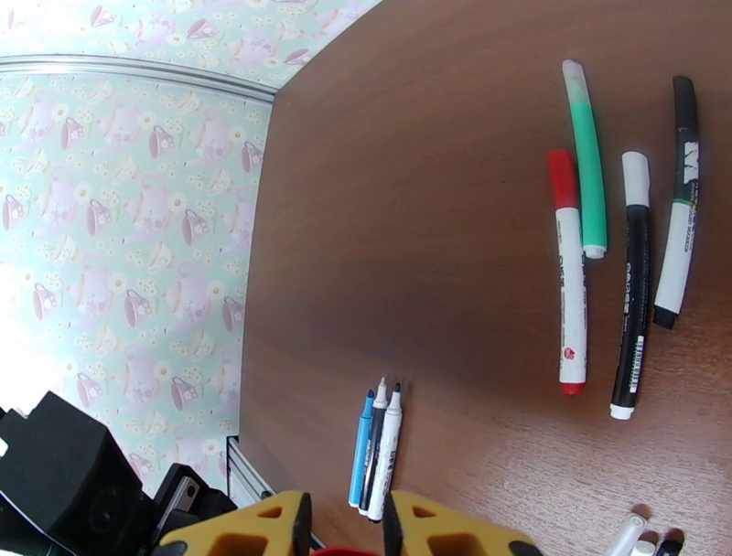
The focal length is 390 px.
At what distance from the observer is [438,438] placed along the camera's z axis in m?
0.28

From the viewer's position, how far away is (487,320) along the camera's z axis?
0.843 feet

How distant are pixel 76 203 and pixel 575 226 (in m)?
0.74

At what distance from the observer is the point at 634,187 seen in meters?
0.15

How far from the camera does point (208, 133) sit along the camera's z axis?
667 millimetres

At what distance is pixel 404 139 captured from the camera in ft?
1.12

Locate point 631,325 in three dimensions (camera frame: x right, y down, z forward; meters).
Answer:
(0.141, 0.009, 0.158)

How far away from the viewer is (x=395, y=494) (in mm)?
84

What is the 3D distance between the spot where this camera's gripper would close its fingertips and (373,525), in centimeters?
29.9

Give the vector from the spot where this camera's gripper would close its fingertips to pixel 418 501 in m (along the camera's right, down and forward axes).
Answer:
(0.012, -0.004, -0.010)

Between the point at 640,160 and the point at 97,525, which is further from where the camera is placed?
the point at 640,160

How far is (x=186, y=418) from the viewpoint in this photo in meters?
0.68

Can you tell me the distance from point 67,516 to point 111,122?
0.74 m

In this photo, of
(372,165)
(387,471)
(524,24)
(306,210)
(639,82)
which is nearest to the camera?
(639,82)

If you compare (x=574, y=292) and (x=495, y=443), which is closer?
(x=574, y=292)

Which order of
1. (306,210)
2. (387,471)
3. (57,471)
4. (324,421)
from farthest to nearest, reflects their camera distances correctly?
(306,210) > (324,421) > (387,471) > (57,471)

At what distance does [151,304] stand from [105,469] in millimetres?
630

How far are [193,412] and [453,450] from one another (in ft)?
1.92

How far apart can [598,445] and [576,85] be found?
220 millimetres

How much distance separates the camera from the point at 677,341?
0.472 feet

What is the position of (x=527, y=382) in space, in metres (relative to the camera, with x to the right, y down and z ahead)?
(0.109, 0.048, 0.225)

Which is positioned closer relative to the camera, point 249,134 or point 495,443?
point 495,443

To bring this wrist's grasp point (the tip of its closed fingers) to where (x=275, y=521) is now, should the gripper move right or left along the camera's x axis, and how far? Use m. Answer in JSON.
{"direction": "left", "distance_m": 0.019}

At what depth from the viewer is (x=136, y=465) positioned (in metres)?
0.62

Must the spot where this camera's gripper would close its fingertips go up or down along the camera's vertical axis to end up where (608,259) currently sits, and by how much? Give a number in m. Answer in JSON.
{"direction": "up", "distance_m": 0.076}

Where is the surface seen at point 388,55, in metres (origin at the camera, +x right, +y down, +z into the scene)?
(0.037, -0.288, 0.368)

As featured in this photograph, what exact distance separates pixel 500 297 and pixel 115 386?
0.67 m
